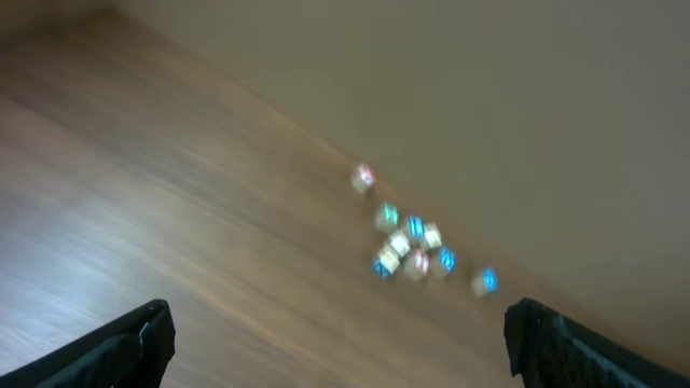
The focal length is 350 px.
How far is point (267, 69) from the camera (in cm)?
64.6
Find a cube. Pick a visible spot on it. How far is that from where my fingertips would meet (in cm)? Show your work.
Where the fingertips would meet: at (342, 318), depth ≈ 9.5 cm
Cube: at (485, 279), depth ≈ 64.4 cm
Ahead = object depth - fingertip depth = 64.4 - 9.5 = 54.9 cm
Right of the fingertips ≈ 25.9 cm
Down from the fingertips ≈ 12.3 cm
Distance = √(ahead² + right² + down²) = √(54.9² + 25.9² + 12.3²) = 61.9 cm
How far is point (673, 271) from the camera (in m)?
0.612
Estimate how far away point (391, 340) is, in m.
0.537
